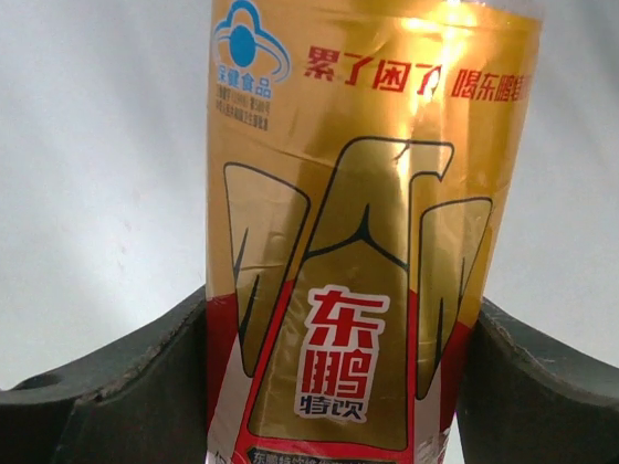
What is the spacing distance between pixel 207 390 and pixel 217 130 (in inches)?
1.83

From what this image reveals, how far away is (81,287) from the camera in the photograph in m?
0.306

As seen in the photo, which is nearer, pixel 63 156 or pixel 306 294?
pixel 306 294

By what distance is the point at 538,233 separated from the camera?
0.317m

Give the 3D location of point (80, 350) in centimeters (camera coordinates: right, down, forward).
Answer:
(-13.9, 7.2, 29.9)

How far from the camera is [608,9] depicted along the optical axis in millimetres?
348

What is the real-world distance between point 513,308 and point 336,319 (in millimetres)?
259

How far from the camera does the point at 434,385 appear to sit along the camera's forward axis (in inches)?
3.54

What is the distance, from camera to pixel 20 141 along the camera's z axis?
32.1 centimetres

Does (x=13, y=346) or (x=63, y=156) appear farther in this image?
(x=63, y=156)

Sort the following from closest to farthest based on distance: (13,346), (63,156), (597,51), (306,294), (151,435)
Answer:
(151,435)
(306,294)
(13,346)
(63,156)
(597,51)

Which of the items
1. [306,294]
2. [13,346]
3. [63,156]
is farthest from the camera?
[63,156]

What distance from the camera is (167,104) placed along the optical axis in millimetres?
327

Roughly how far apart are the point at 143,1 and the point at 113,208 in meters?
0.148

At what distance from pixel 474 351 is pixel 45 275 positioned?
29.3 centimetres

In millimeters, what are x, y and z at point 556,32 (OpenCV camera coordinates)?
(187, -151, 344)

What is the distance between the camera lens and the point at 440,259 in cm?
8.4

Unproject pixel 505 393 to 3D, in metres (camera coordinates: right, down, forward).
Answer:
(0.027, 0.022, 0.064)

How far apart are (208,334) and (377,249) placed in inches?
1.85

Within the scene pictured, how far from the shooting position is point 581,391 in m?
0.064

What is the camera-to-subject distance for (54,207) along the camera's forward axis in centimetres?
31.4

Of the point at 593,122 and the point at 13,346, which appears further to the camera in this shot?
the point at 593,122
